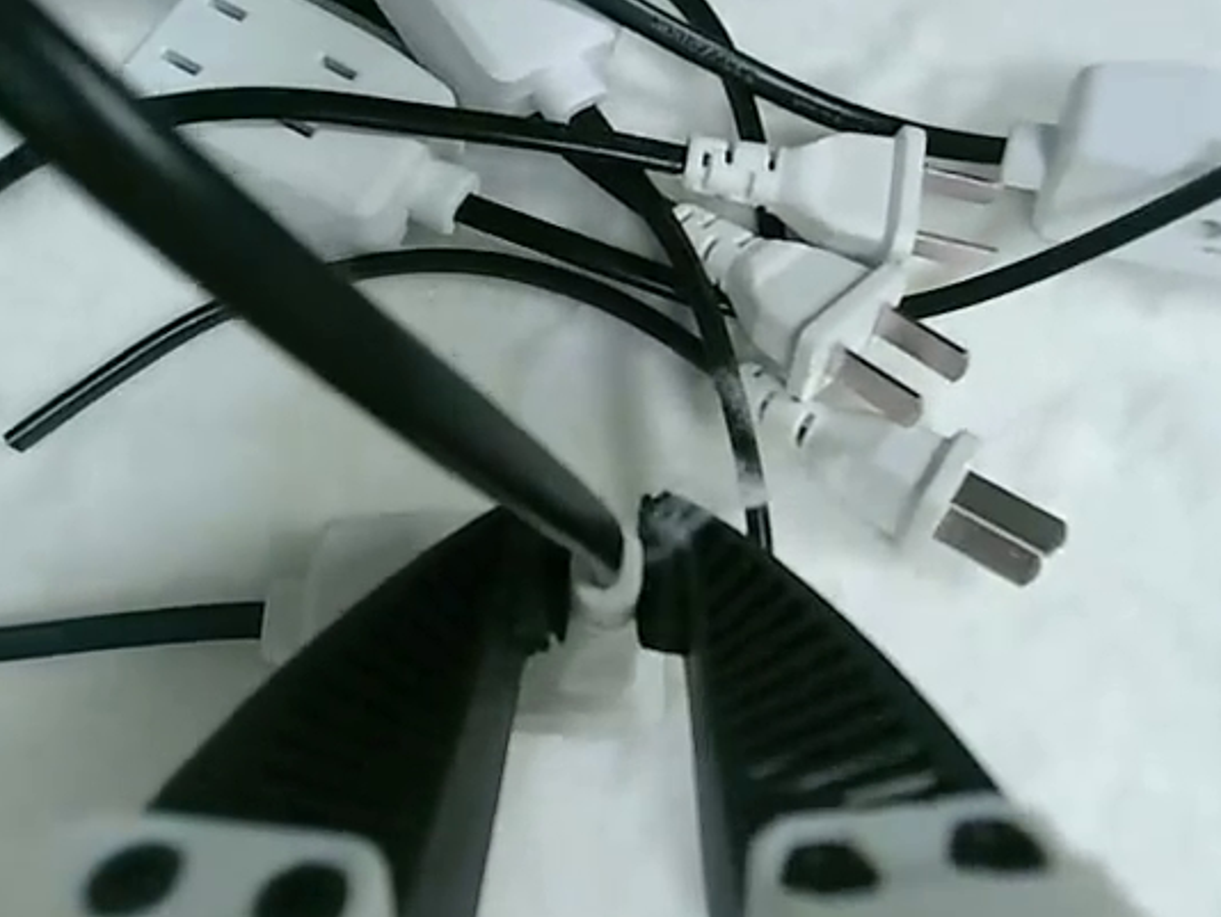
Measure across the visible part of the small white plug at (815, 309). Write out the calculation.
Physical span ≈ 2.3 cm
Edges: (791, 394), (832, 253)
Apparent span = √((832 - 791)² + (394 - 253)²) = 147 px
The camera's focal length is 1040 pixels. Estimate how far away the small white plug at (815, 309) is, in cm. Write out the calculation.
Depth = focal length × physical span / apparent span = 1040 × 2.3 / 147 = 16.3 cm
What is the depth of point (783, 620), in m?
0.111
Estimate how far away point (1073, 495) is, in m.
0.164
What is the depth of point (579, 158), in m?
0.171
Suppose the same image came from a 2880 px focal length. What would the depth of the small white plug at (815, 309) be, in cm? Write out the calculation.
Depth = focal length × physical span / apparent span = 2880 × 2.3 / 147 = 45.1 cm
